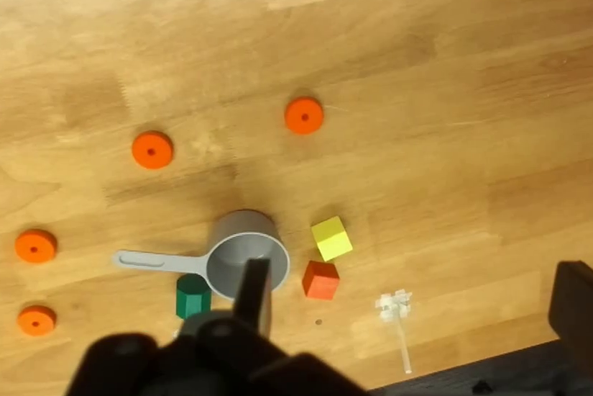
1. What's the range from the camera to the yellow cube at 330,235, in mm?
567 millimetres.
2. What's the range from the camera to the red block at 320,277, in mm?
590 millimetres.
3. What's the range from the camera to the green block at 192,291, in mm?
561 millimetres.
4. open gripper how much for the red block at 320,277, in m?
0.039 metres.
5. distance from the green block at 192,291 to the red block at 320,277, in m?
0.140 metres.
